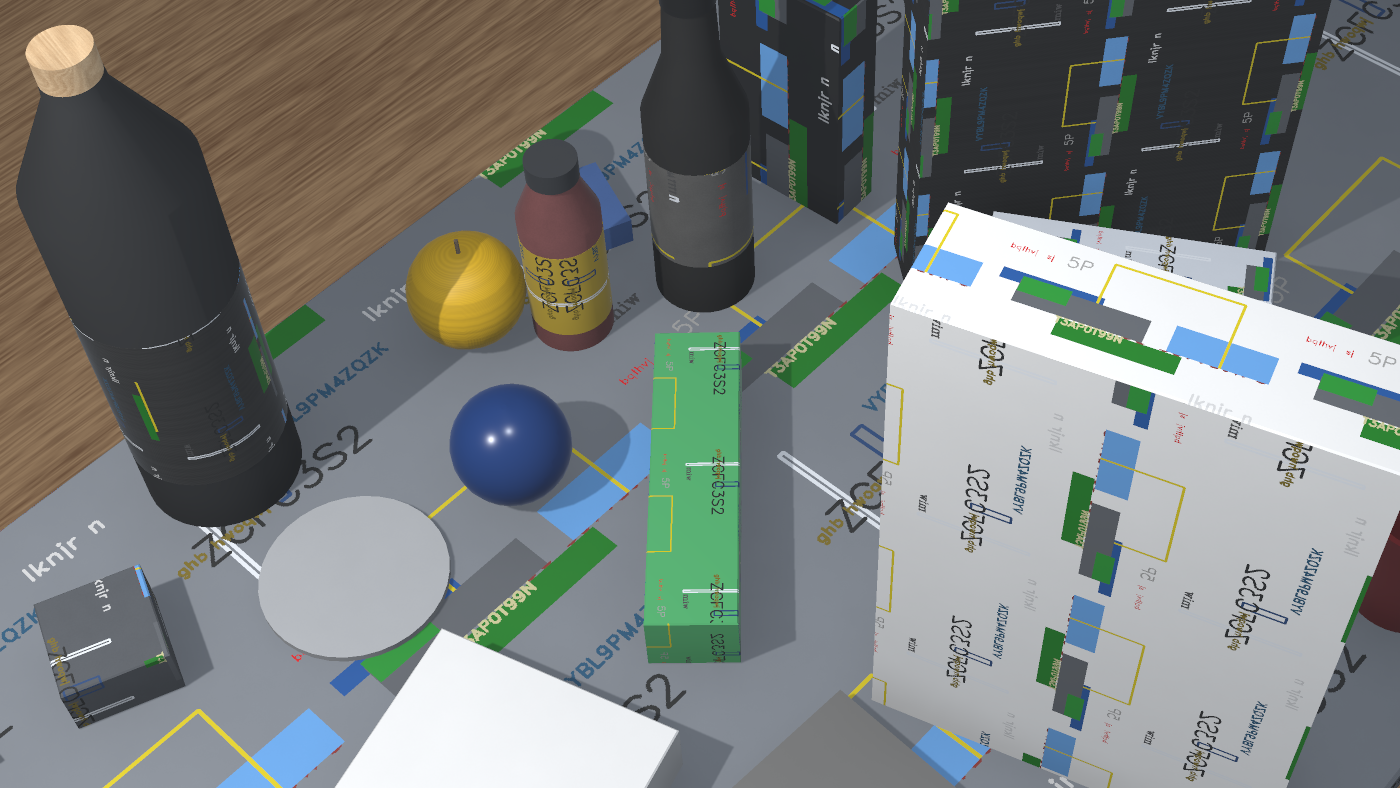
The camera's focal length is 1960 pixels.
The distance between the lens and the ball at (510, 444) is 104 centimeters.
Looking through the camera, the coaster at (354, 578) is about 106 centimeters away.
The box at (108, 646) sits 100 centimeters from the camera.
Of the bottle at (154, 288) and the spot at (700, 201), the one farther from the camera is the spot at (700, 201).
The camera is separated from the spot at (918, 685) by 97 centimeters.
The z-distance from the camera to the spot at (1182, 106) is 105 centimeters.
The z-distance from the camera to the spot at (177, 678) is 101 centimeters.
